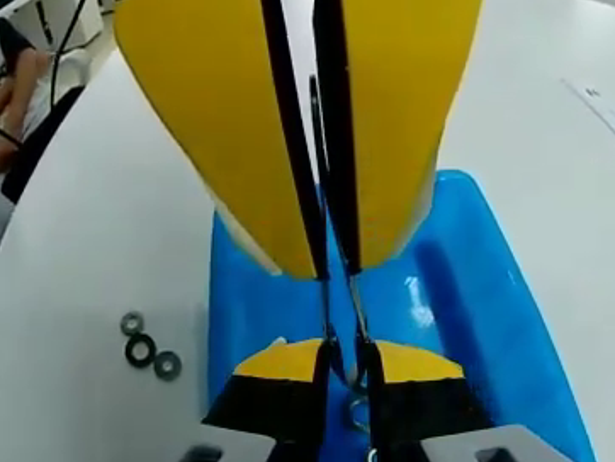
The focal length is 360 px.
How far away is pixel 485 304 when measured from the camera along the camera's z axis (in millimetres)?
146

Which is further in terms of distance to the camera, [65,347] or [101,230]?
[101,230]

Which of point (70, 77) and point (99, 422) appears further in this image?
point (70, 77)

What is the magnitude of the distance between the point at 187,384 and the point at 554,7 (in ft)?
2.680

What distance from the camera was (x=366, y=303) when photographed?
0.179m

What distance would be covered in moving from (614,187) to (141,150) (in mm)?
389

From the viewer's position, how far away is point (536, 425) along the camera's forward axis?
10.5 centimetres

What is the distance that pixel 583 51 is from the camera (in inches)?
14.03

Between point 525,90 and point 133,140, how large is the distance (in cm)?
38.0

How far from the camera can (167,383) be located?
0.161 m

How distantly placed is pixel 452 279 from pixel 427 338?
35 millimetres

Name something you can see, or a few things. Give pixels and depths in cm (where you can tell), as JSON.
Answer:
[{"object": "thin metal tweezers", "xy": [327, 309]}, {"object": "washers", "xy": [145, 349], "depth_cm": 17.2}, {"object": "container", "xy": [493, 284], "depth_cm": 13.8}]

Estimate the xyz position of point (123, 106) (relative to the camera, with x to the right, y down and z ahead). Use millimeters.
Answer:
(-197, -122, 325)

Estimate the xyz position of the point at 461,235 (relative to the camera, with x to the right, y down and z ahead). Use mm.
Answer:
(75, 3, 165)

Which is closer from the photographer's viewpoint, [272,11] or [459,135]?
[272,11]

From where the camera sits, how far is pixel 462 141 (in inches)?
9.89

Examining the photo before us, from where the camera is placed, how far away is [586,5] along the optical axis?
1.733 ft

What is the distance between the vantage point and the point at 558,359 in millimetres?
100
